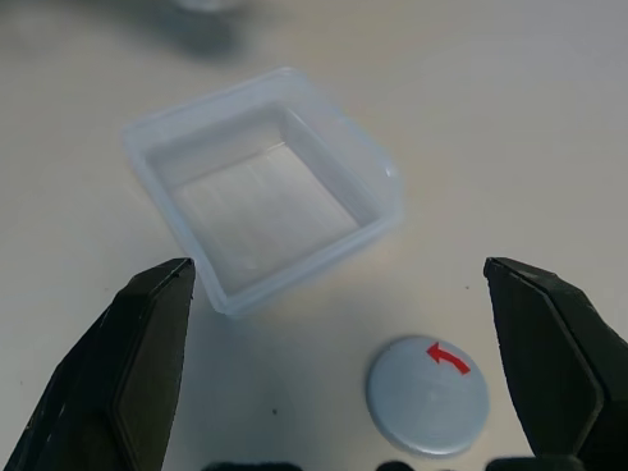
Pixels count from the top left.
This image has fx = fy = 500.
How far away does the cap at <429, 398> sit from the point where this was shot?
21.8 cm
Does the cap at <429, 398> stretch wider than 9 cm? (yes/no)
no
